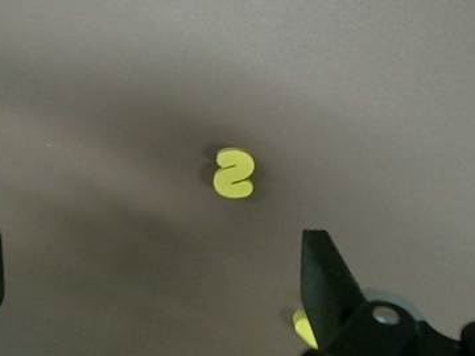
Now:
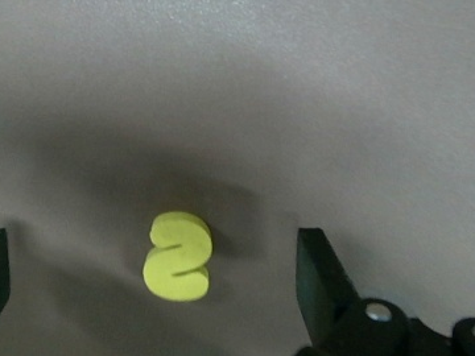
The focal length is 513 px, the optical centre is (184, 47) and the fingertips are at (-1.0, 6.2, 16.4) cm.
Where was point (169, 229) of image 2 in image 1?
[227, 156]
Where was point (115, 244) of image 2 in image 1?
[194, 168]
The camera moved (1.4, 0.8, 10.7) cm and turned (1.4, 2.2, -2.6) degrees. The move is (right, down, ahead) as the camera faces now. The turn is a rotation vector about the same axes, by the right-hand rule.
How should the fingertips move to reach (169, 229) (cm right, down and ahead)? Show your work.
Same point in image 1: (227, 156)
Lens distortion: small
Without the rotation = (227, 156) rotated by (-1.4, -2.2, 2.6) degrees = (202, 170)
Shift in y = 170 - 229 = -59 px
Pixels from centre = 170 - 47 = 123 px
Depth = (focal length * move down - pixels from centre * move ahead) / shift = (513 * 0.8 - 123 * 10.7) / (-59) = (410.4 - 1316.1) / (-59) = -905.7 / (-59) = 15.4 cm
Right of the camera = (x - centre x) * depth / focal length = (169 - 184) * 15.4 / 513 = -0.5 cm
Down from the camera = (y - centre y) * depth / focal length = (229 - 47) * 15.4 / 513 = 5.5 cm
Offset = (right, down, depth) - fingertips = (-0.5, 5.5, 15.4) - (-1.0, 6.2, 16.4) = (0.5, -0.7, -1.0) cm
Between the fingers? yes
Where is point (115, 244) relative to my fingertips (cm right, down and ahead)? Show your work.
Same point in image 1: (194, 168)
Lens distortion: small
Without the rotation = (194, 168) rotated by (-1.4, -2.2, 2.6) degrees = (168, 181)
Shift in y = 181 - 244 = -63 px
Pixels from centre = 181 - 47 = 134 px
Depth = (focal length * move down - pixels from centre * move ahead) / shift = (513 * 0.8 - 134 * 10.7) / (-63) = (410.4 - 1433.8) / (-63) = -1023.4 / (-63) = 16.2 cm
Right of the camera = (x - centre x) * depth / focal length = (115 - 184) * 16.2 / 513 = -2.2 cm
Down from the camera = (y - centre y) * depth / focal length = (244 - 47) * 16.2 / 513 = 6.2 cm
Offset = (right, down, depth) - fingertips = (-2.2, 6.2, 16.2) - (-1.0, 6.2, 16.4) = (-1.2, 0.0, -0.2) cm
Between the fingers? yes
